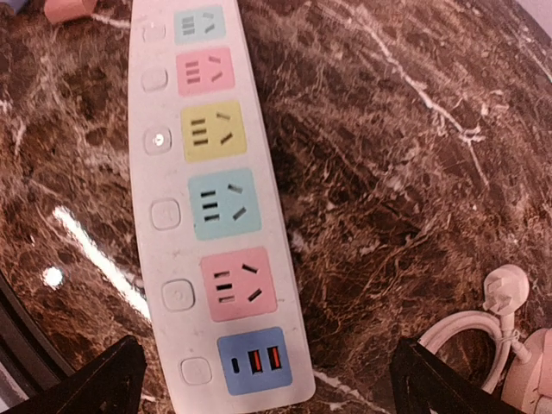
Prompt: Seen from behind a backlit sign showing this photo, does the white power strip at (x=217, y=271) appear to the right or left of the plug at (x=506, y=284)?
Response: right

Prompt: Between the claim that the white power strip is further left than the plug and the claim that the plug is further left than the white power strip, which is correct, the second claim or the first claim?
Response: the first claim

